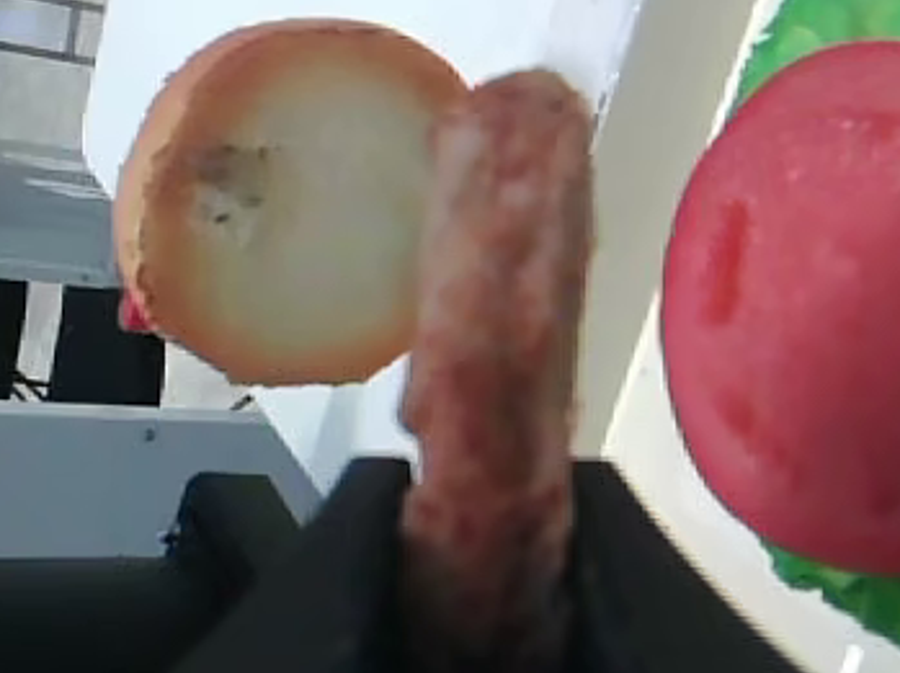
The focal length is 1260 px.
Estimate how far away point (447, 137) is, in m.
0.113
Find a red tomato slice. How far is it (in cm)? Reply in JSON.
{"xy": [888, 308], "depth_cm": 19.3}
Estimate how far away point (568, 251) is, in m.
0.107
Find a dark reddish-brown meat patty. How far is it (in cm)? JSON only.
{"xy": [496, 370], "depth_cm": 10.1}
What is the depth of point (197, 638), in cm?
42.8
